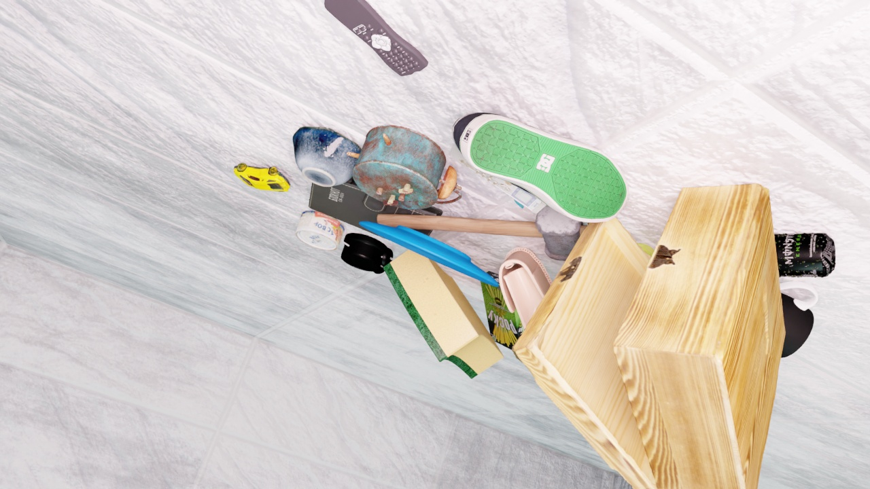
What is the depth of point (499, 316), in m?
1.149
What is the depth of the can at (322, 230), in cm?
116.9
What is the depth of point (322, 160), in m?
0.860
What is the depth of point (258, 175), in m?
1.027
